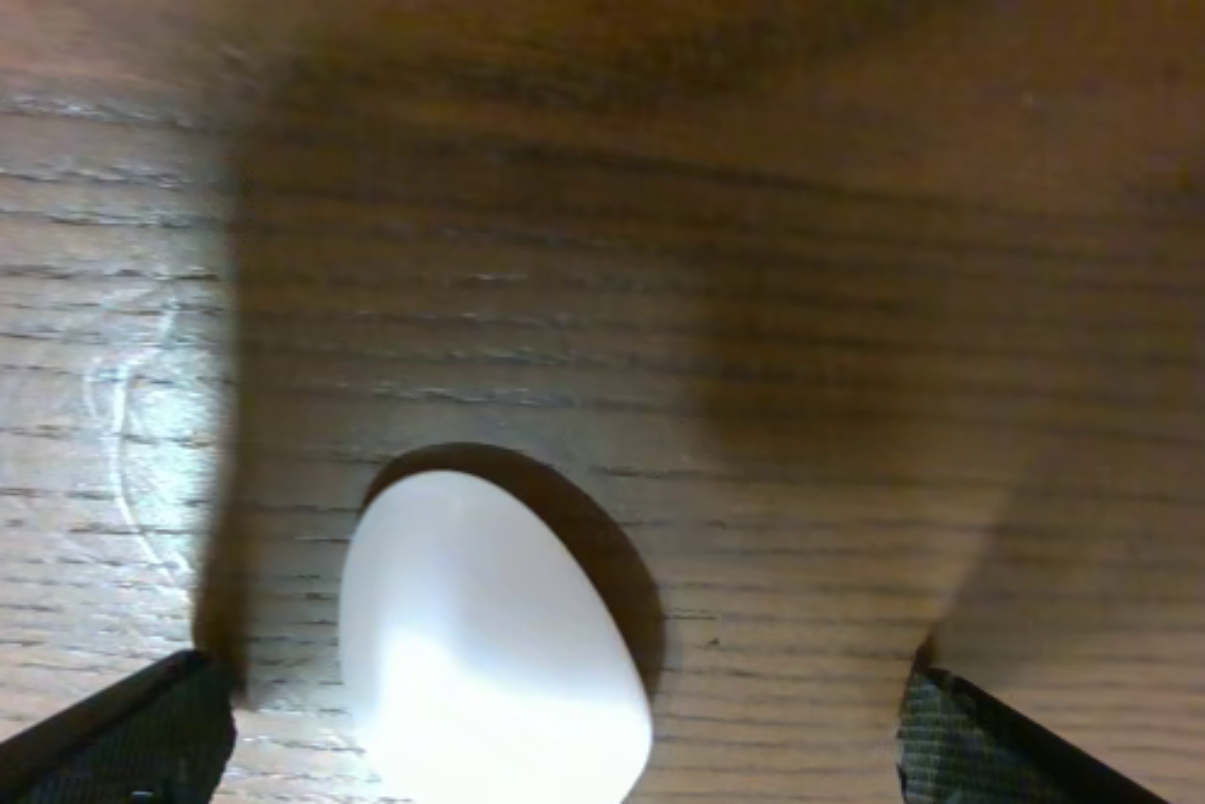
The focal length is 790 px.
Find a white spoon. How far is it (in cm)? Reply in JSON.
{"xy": [494, 683], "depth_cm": 9.1}
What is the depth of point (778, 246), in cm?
7.2
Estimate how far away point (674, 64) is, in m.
0.065
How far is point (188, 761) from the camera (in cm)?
8.9
